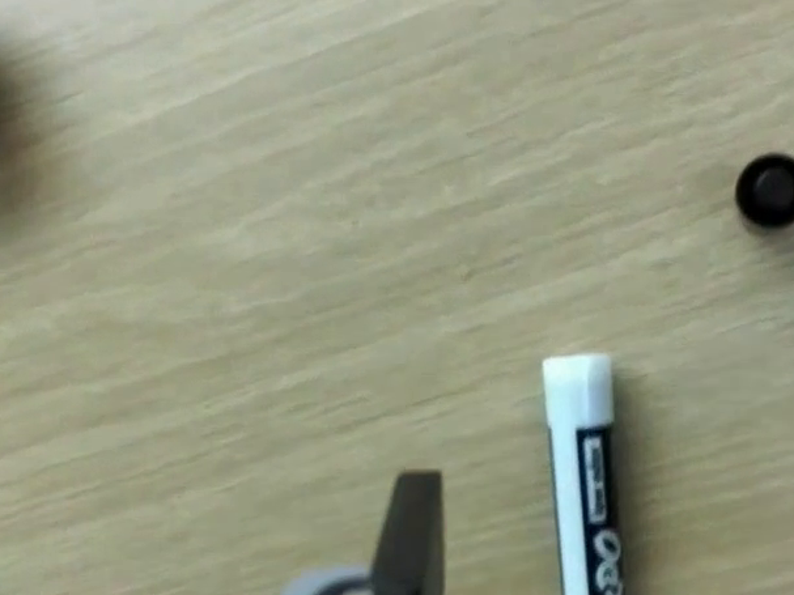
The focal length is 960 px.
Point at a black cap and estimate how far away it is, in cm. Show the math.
Position in the image: (775, 183)
Edge pixels: (773, 154), (773, 228)
Span in pixels = 228 - 154 = 74 px
Real span: about 1.8 cm
Depth = focal length * real span / span in pixels = 960 * 1.8 / 74 = 23.4 cm
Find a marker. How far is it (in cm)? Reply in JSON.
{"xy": [577, 373], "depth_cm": 25.4}
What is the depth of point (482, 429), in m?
0.275
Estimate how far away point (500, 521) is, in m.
0.276
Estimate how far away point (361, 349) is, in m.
0.280
